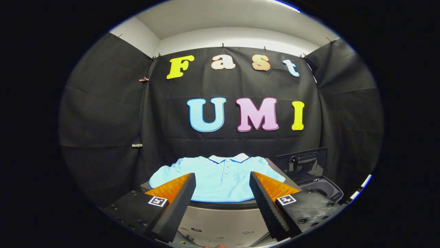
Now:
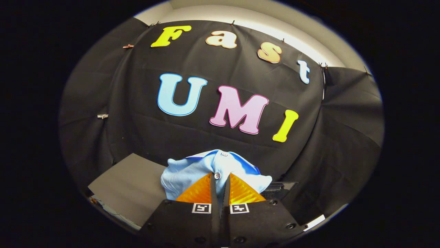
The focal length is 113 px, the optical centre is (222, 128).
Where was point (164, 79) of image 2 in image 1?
[191, 104]
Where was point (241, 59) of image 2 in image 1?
[243, 74]
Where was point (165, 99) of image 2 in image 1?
[197, 120]
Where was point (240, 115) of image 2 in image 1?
[260, 117]
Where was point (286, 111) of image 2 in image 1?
[293, 103]
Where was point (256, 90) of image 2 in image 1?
[264, 95]
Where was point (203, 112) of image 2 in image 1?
[230, 123]
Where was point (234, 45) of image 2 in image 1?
[234, 65]
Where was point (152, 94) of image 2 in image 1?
[184, 119]
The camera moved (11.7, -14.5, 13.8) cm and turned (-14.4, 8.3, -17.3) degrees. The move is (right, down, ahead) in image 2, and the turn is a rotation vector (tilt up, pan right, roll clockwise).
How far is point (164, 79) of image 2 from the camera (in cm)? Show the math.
In image 1: (191, 104)
Lens distortion: too large to triangulate
Estimated depth ≈ 59.5 cm
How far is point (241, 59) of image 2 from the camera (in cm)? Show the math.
In image 1: (243, 74)
Lens distortion: too large to triangulate
Estimated depth ≈ 61.5 cm
